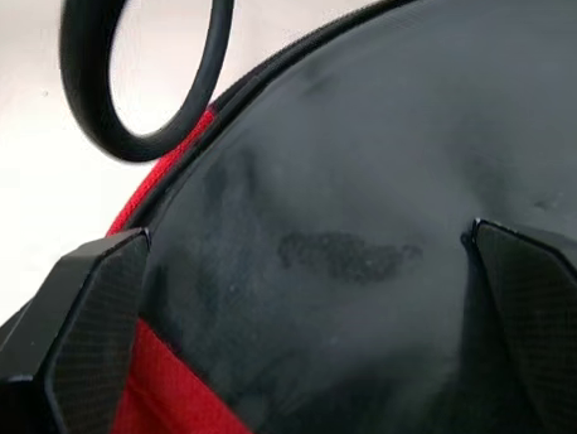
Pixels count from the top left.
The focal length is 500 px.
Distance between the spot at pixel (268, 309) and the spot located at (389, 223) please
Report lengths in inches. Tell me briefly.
My estimate is 1.3 inches.
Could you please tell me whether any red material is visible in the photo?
Yes, some red material is visible.
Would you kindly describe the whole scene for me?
A large, smooth black surface with a scuffed patch and a dark raised edge fills much of the view, with red fabric along its left side. Dark gripper fingers reach in from the left and right, and a black loop hangs near the top left. The background behind it is pale.
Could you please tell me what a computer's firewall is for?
Blocking unwanted network traffic
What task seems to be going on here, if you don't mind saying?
Possibly handling a black item with red fabric
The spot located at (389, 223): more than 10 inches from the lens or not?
no
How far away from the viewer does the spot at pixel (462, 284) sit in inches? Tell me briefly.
The depth is 4.1 inches.
